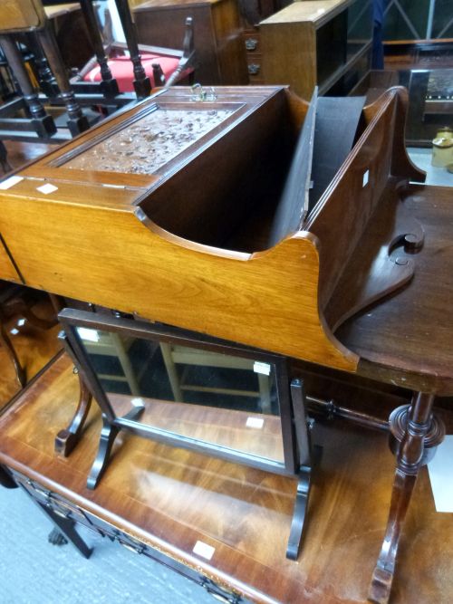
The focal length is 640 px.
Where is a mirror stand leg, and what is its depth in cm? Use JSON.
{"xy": [299, 513], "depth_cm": 132.7}
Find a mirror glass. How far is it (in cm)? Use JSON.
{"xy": [189, 390], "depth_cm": 134.5}
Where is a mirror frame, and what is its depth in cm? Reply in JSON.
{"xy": [191, 341], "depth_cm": 117.1}
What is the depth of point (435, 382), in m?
0.942
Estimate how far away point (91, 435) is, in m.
1.625
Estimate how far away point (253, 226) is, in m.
1.355
